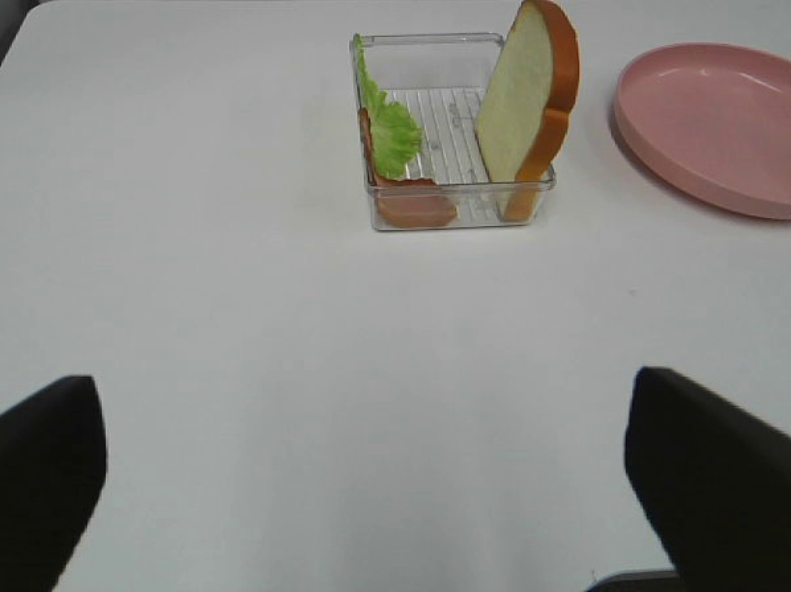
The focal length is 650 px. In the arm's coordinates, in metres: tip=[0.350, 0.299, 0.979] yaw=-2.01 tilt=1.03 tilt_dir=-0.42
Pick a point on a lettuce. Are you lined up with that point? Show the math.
Lettuce: pixel (396, 132)
Spot straight below the gripper: below the image
Gap right in the image ≈ 0.024 m
Gap up in the image ≈ 0.347 m
Image right, in the arm's axes = (cos(yaw), sin(yaw)) = (cos(-2.01), sin(-2.01)) = (-0.425, -0.905)
Image up, in the arm's axes = (-sin(yaw), cos(yaw)) = (0.905, -0.425)
Move = gap right × image right + gap up × image up = 0.024 × (-0.425, -0.905) + 0.347 × (0.905, -0.425) = (0.304, -0.169) m
Target = tip + move = (0.350, 0.299) + (0.304, -0.169) = (0.654, 0.130) m
Distance to move = √(0.304² + (-0.169)²) = 0.348 m
Lined up (within 0.02 m)? 0.348 ≥ 0.02, so no
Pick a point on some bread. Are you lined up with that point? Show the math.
Bread: pixel (531, 95)
Spot straight below the gripper: below the image
Gap right in the image ≈ 0.111 m
Gap up in the image ≈ 0.304 m
Image right, in the arm's axes = (cos(yaw), sin(yaw)) = (cos(-2.01), sin(-2.01)) = (-0.425, -0.905)
Image up, in the arm's axes = (-sin(yaw), cos(yaw)) = (0.905, -0.425)
Move = gap right × image right + gap up × image up = 0.111 × (-0.425, -0.905) + 0.304 × (0.905, -0.425) = (0.228, -0.230) m
Target = tip + move = (0.350, 0.299) + (0.228, -0.230) = (0.578, 0.069) m
Distance to move = √(0.228² + (-0.230)²) = 0.324 m
Lined up (within 0.02 m)? 0.324 ≥ 0.02, so no
